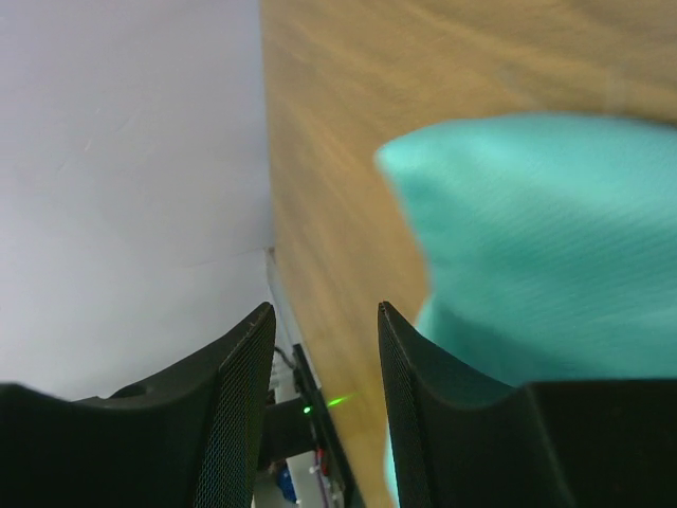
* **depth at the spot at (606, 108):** 9.7 cm
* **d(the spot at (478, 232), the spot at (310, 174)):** 27.3 cm
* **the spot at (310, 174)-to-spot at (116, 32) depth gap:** 9.0 cm
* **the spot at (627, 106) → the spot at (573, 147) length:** 2.4 cm
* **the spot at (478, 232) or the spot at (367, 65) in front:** the spot at (478, 232)
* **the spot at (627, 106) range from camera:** 9.2 cm
